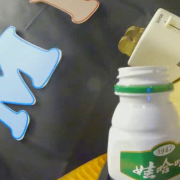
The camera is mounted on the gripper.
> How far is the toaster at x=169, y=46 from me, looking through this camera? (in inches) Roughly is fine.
15 in, roughly.
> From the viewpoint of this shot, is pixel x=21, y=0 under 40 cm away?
No
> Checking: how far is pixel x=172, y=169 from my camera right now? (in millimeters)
Estimated at 87 mm.
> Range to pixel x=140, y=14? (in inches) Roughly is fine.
Close to 28 in.
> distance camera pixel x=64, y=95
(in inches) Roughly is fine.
It's about 26 in away.
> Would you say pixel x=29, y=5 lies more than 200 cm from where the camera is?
No
